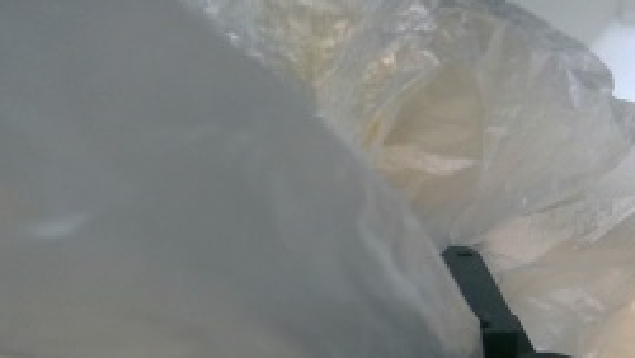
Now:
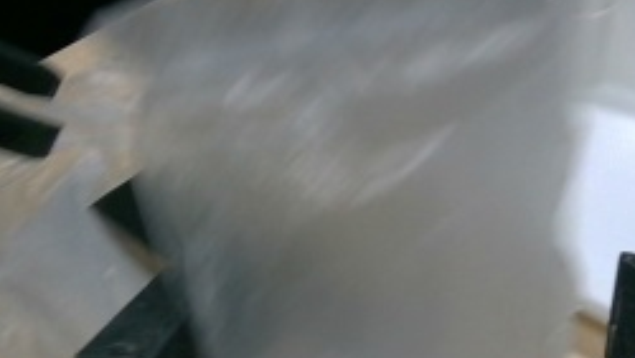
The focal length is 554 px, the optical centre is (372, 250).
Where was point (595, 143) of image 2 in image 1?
out of view
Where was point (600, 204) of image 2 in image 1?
out of view
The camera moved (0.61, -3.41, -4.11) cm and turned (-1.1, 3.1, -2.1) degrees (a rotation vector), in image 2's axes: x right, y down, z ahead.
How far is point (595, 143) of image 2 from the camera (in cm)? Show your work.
Same point in image 1: out of view, so can't triangulate
Depth by eye ≈ 35.5 cm
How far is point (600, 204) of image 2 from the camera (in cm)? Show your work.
Same point in image 1: out of view, so can't triangulate
Depth by eye ≈ 31.9 cm
